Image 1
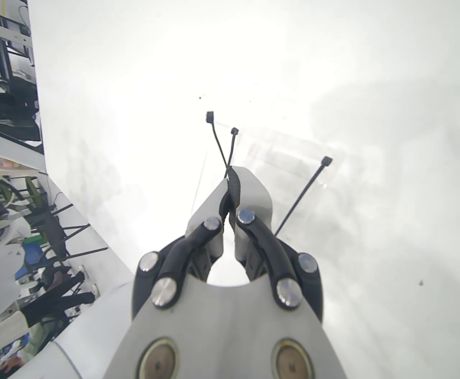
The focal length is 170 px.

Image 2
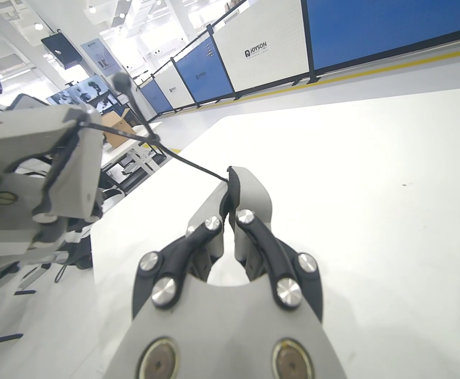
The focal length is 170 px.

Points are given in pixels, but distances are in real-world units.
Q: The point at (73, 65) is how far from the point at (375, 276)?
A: 604.6 centimeters
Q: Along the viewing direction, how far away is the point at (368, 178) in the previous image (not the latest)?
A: 11.9 centimeters
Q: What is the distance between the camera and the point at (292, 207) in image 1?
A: 15.0 centimeters
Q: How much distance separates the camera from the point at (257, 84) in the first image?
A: 14.4 centimeters
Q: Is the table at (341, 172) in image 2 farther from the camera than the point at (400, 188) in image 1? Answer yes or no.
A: yes
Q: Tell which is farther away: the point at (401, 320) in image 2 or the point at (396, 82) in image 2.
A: the point at (396, 82) in image 2
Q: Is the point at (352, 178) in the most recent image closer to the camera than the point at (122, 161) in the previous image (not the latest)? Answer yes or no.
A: yes
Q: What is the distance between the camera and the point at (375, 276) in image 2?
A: 14.6 centimeters
